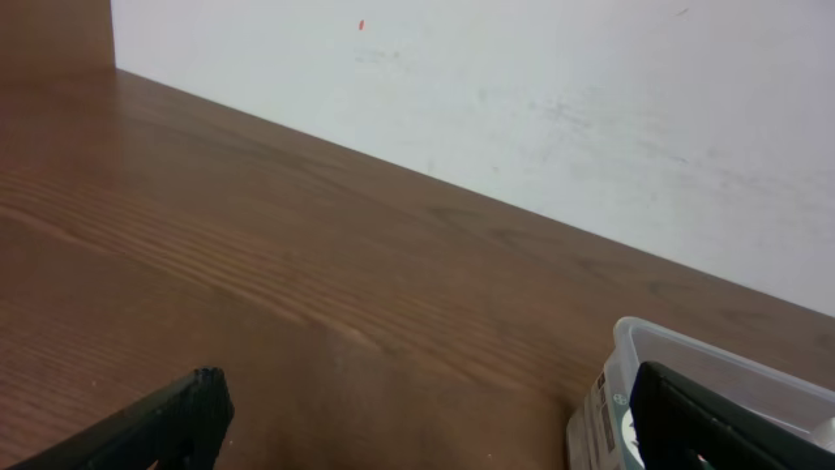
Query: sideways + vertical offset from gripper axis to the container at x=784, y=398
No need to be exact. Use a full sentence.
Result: In the wrist camera view, aligning the jaws with the container takes a move of 24 centimeters right and 15 centimeters down.
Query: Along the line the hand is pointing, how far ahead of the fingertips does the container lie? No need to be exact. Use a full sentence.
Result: Along the tool axis, the container sits beyond the tool tip by 13 centimeters.
